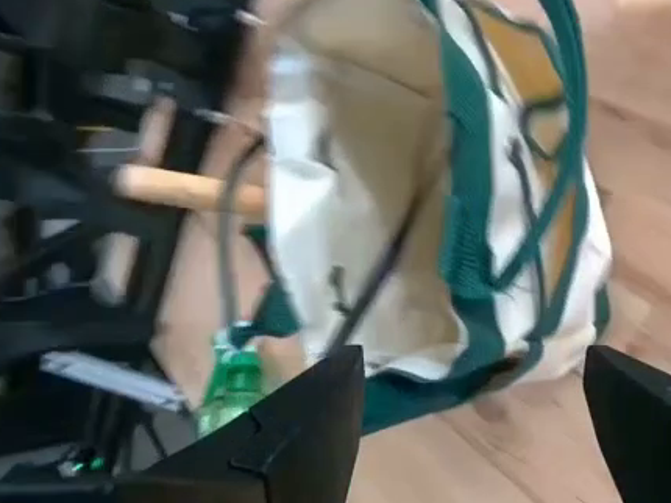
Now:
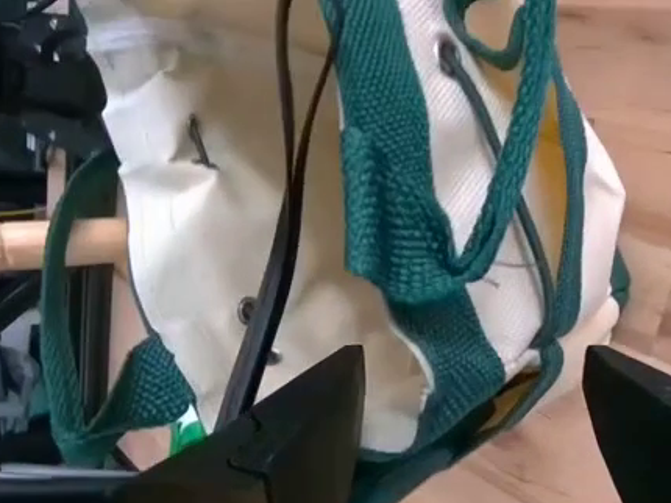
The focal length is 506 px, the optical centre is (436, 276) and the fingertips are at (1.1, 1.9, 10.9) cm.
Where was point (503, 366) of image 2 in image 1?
[505, 346]
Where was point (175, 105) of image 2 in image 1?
[315, 119]
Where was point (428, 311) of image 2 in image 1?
[472, 304]
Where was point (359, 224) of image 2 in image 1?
[447, 249]
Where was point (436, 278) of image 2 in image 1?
[480, 287]
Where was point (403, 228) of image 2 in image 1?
[468, 254]
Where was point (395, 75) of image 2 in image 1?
[482, 163]
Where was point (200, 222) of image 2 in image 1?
[318, 206]
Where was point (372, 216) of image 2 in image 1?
[453, 245]
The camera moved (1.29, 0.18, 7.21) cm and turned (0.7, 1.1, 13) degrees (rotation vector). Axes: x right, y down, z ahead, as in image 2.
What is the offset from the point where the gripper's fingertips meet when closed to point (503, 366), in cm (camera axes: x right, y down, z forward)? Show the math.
Match in image 1: (505, 346)
Lens distortion: small
Corrected for the turn = (505, 346) rotated by (-0.7, -1.1, -13) degrees = (510, 336)
Parallax in y = 336 - 366 = -30 px
Pixels from centre = 336 - 276 = 60 px
Depth = (focal length * move down - pixels from centre * move ahead) / parallax = (506 * 0.18 - 60 * 7.21) / (-30) = (91.08 - 432.6) / (-30) = -341.52 / (-30) = 11.4 cm
Right of the camera = (x - centre x) * depth / focal length = (503 - 436) * 11.4 / 506 = 1.5 cm
Down from the camera = (y - centre y) * depth / focal length = (366 - 276) * 11.4 / 506 = 2.0 cm
From the fingertips = (right, down, depth) - fingertips = (1.5, 2.0, 11.4) - (1.1, 1.9, 10.9) = (0.4, 0.1, 0.5) cm
Between the fingers? yes
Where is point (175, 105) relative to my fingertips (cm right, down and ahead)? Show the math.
Match in image 1: (315, 119)
Lens distortion: small
Corrected for the turn = (315, 119) rotated by (-0.7, -1.1, -13) degrees = (274, 157)
Parallax in x = 274 - 175 = 99 px
Pixels from centre = 274 - 436 = -162 px
Depth = (focal length * move right - pixels from centre * move ahead) / parallax = (506 * 1.29 - (-162) * 7.21) / 99 = (652.74 - (-1168.02)) / 99 = 1820.76 / 99 = 18.4 cm
Right of the camera = (x - centre x) * depth / focal length = (175 - 436) * 18.4 / 506 = -9.5 cm
Down from the camera = (y - centre y) * depth / focal length = (105 - 276) * 18.4 / 506 = -6.2 cm
From the fingertips = (right, down, depth) - fingertips = (-9.5, -6.2, 18.4) - (1.1, 1.9, 10.9) = (-10.6, -8.1, 7.5) cm
Between the fingers? no
